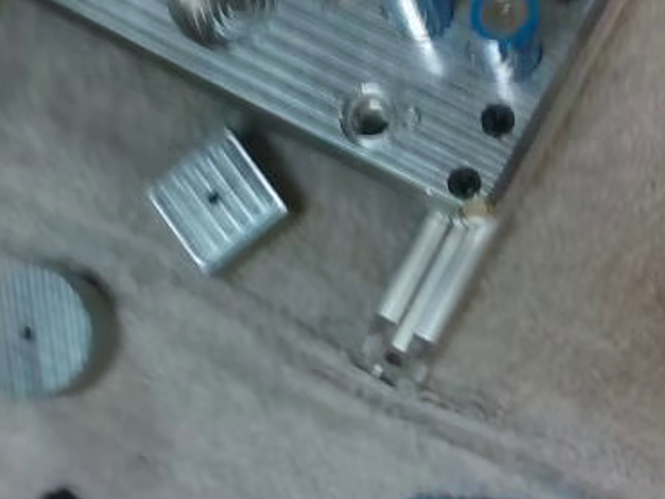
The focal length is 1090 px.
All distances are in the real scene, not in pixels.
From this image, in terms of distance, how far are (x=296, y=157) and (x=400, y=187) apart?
0.066 meters

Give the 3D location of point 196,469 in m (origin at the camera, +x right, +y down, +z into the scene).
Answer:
(-0.053, 0.085, 0.418)

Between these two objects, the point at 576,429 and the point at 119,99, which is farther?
the point at 119,99

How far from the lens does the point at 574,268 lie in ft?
1.296

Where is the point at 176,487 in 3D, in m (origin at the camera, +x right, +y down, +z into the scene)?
(-0.061, 0.093, 0.419)

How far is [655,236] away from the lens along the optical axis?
0.390 m

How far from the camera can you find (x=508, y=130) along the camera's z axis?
0.345 m

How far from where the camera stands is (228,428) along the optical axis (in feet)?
1.367

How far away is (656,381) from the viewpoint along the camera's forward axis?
1.270 ft

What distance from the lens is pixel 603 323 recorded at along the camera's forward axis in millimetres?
392

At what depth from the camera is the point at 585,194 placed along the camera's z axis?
396 millimetres

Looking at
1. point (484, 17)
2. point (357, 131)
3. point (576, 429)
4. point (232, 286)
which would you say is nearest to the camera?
point (484, 17)

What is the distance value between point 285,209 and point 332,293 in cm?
4.2

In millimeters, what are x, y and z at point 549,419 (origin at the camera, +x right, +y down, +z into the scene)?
(78, 61, 393)

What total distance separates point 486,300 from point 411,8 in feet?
0.399

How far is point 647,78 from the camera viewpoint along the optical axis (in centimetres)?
39.4

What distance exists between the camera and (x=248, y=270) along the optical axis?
0.418m

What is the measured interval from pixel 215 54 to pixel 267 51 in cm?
1.8

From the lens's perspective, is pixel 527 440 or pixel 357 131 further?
pixel 527 440

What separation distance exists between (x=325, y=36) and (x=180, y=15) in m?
0.051

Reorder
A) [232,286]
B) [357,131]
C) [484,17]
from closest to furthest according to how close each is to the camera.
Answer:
[484,17] → [357,131] → [232,286]

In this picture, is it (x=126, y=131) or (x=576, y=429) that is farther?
(x=126, y=131)

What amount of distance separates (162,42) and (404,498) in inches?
7.28
